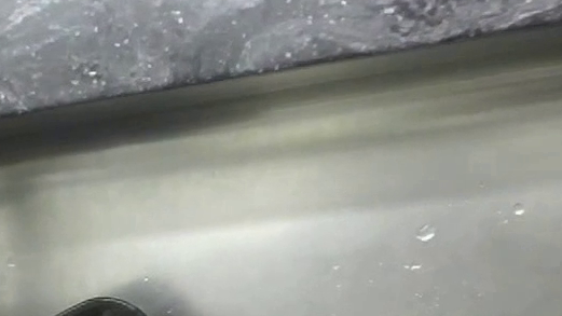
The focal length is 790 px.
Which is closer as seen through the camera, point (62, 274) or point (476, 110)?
point (476, 110)

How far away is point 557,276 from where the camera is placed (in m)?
0.490

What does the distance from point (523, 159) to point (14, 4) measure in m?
0.305

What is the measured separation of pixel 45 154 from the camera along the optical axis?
1.752 feet

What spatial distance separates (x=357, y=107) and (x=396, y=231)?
0.267 feet

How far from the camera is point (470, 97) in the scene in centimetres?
48.5

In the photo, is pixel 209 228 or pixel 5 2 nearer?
pixel 5 2

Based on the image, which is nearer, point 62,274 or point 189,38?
point 189,38

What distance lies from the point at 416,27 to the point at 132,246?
10.04 inches

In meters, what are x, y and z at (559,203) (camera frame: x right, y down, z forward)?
(0.166, 0.028, 0.489)

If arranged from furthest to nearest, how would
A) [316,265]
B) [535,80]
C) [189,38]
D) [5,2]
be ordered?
1. [316,265]
2. [535,80]
3. [5,2]
4. [189,38]

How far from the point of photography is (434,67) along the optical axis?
43.3cm

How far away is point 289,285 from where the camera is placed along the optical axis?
1.684ft

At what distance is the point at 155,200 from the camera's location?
0.526 m

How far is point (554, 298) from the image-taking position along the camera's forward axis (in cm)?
49.0

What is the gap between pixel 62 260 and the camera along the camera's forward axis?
0.536 m

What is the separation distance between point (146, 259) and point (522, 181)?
0.245 metres

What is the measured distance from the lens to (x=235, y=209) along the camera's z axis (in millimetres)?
518

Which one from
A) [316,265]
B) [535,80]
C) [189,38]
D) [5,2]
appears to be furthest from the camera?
[316,265]

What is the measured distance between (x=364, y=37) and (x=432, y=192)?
0.158m

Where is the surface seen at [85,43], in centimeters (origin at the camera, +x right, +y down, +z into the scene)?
(-9.9, -5.8, 40.3)

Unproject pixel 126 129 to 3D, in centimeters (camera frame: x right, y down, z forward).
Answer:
(-10.1, -1.8, 51.5)
